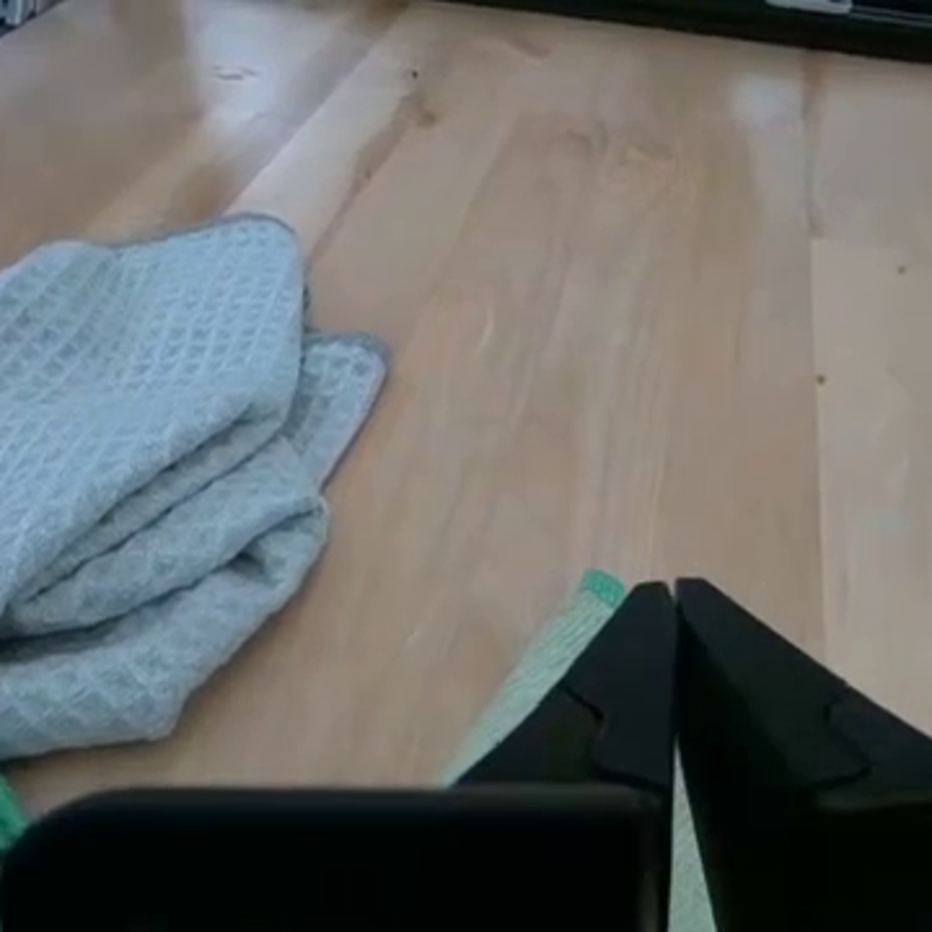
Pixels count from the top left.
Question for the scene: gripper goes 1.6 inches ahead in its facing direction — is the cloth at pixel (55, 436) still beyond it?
Yes.
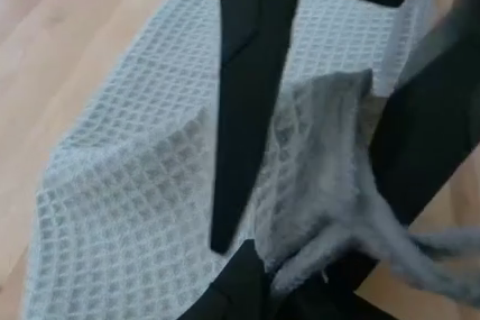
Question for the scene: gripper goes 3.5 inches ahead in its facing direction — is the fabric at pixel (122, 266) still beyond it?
No.
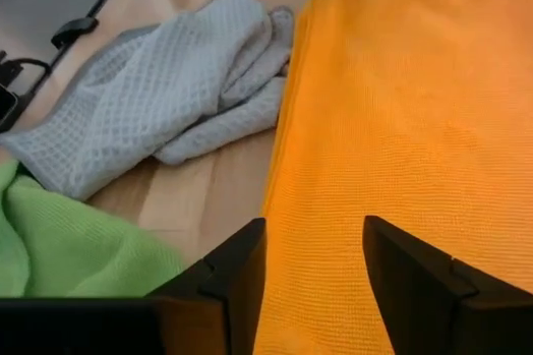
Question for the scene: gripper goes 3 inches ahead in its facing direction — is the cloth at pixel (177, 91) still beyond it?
Yes.
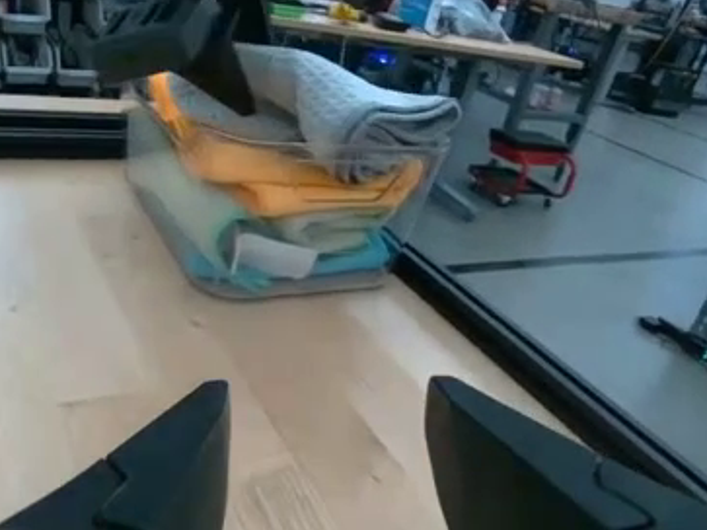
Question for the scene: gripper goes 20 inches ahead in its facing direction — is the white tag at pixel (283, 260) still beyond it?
No.
